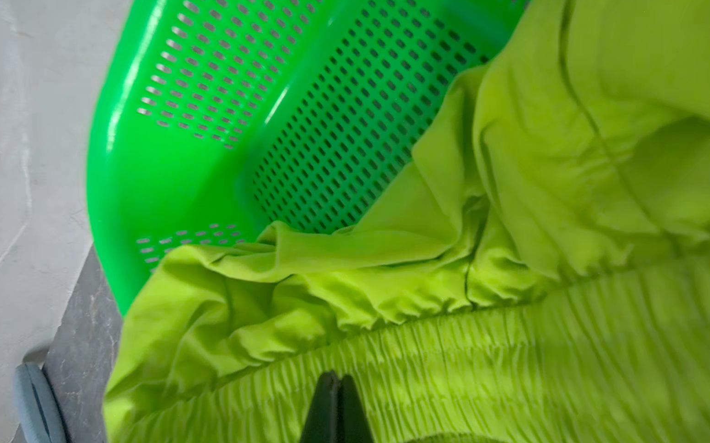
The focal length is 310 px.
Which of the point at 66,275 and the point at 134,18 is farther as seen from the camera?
the point at 66,275

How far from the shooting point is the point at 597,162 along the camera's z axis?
9.7 cm

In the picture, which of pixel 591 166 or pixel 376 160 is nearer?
pixel 591 166

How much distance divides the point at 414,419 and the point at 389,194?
0.095 metres

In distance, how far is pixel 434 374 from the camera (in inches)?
5.32

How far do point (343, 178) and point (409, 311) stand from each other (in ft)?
0.323

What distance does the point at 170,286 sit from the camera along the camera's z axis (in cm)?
15.4

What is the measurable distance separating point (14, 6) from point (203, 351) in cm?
29.5

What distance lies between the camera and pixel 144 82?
0.170 m

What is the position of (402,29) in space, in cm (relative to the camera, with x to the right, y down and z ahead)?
(2.8, -10.9, 18.5)

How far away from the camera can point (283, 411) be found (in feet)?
0.436

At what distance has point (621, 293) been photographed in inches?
3.63

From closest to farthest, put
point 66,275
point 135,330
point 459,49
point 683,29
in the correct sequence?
point 683,29 < point 135,330 < point 459,49 < point 66,275

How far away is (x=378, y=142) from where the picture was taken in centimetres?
19.6

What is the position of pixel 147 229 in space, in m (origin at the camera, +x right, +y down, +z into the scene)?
(-0.136, 0.005, 0.195)

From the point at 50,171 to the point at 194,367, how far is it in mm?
321

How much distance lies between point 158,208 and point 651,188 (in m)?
0.246

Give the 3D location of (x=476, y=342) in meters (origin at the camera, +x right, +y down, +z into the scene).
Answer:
(0.049, 0.046, 0.131)

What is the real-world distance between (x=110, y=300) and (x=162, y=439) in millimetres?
316

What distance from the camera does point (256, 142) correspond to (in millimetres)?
237

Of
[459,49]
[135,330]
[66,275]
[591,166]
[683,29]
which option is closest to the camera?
[683,29]

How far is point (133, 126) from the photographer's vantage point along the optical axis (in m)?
0.180
